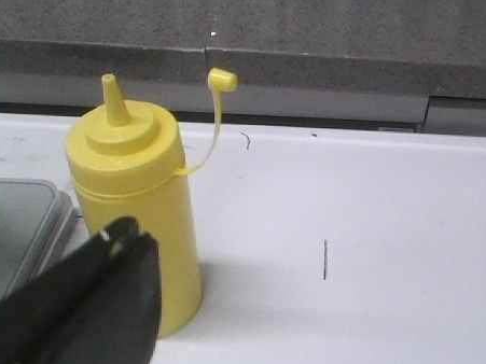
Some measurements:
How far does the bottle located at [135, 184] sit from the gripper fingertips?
around 19.1 cm

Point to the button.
no button in view

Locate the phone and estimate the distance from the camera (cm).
no phone in view

